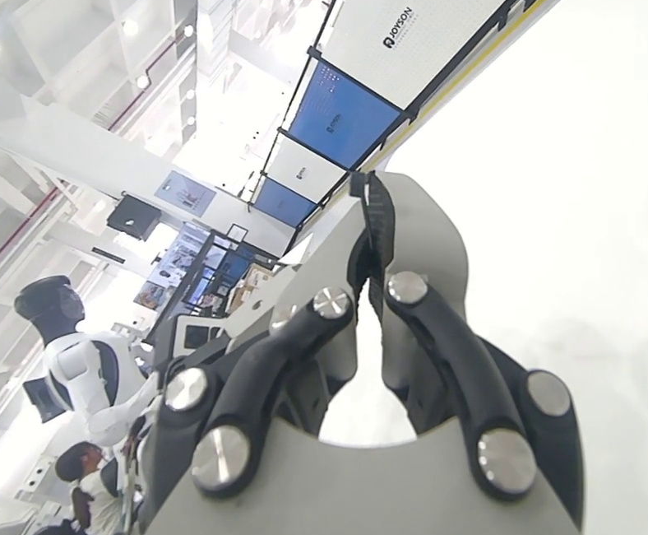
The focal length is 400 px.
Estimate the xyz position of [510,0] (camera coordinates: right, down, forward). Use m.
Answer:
(1.116, -1.586, 1.822)

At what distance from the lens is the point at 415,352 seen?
8.5cm

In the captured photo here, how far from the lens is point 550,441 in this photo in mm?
65

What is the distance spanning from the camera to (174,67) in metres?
6.49

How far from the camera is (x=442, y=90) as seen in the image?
8.334 feet

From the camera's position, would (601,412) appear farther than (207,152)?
No

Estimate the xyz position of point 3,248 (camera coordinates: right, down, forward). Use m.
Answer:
(-4.678, -0.379, 6.272)

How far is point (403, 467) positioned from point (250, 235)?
5.40 m

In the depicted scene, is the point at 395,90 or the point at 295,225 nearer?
the point at 395,90

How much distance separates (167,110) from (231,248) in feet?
13.15

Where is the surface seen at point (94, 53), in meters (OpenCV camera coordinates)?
(-3.469, -3.340, 5.751)

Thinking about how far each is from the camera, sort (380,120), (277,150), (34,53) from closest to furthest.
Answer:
(380,120) → (277,150) → (34,53)

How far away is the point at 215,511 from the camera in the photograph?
0.07 meters

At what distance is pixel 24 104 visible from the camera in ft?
15.73

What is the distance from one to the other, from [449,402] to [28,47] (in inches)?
268.26

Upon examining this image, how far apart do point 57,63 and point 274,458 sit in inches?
277.69

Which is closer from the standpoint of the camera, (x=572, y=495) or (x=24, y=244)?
(x=572, y=495)

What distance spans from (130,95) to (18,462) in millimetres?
5832

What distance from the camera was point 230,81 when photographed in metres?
6.54

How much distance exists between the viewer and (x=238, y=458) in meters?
0.07

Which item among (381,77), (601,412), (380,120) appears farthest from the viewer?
(380,120)

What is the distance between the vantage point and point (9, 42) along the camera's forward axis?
185.16 inches

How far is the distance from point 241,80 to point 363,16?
4856 millimetres
